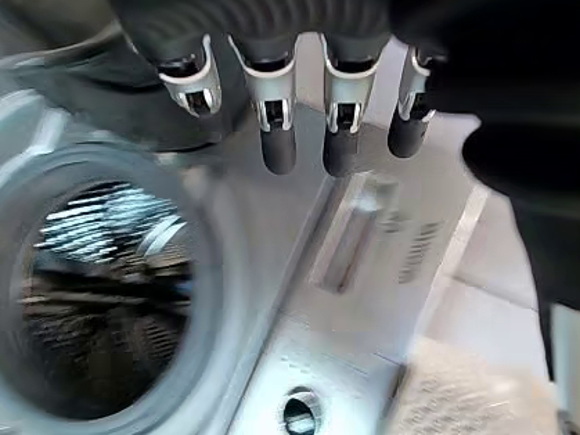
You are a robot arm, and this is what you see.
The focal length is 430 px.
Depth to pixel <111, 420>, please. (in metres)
0.450m
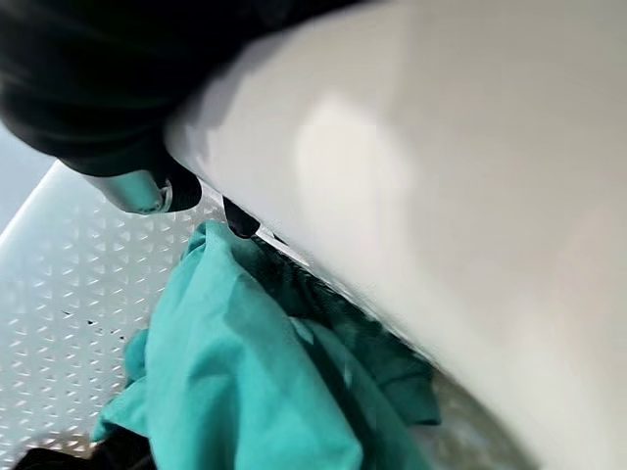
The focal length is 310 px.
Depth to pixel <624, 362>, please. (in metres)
0.035m
